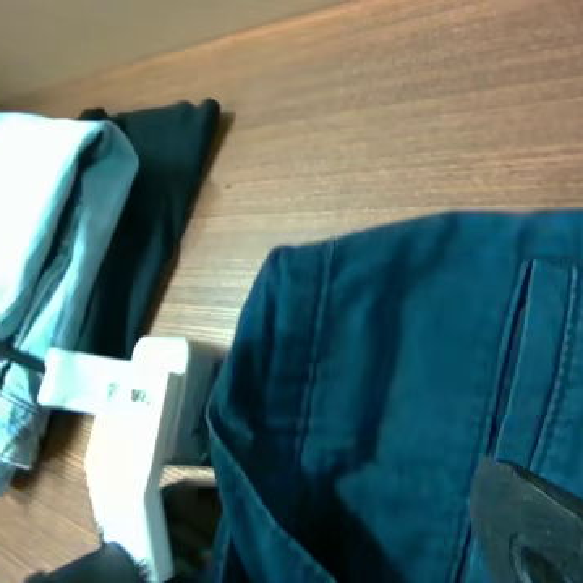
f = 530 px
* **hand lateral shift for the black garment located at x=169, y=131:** 0.052 metres left.
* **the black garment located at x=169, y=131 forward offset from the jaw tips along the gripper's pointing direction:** 0.364 metres.
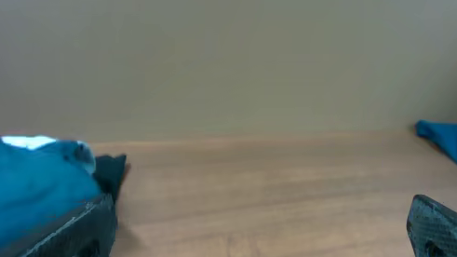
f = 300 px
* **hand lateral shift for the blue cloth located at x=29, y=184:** 0.237 metres left.
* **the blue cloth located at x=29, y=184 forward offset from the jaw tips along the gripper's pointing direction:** 0.163 metres.
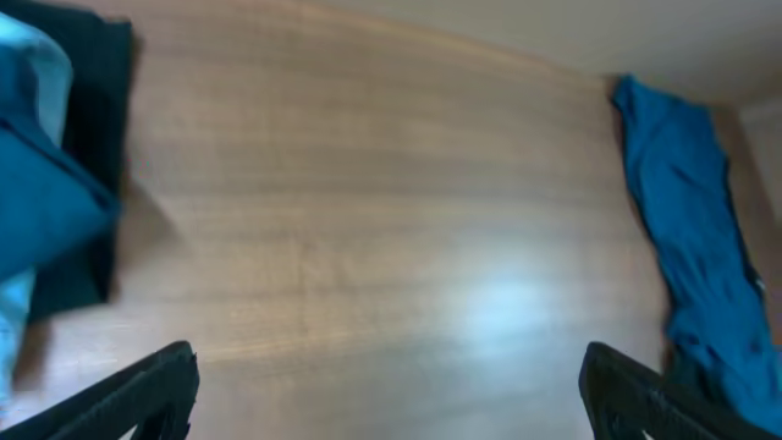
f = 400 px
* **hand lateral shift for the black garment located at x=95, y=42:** 0.249 metres left.
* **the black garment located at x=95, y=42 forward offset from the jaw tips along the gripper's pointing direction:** 0.291 metres.
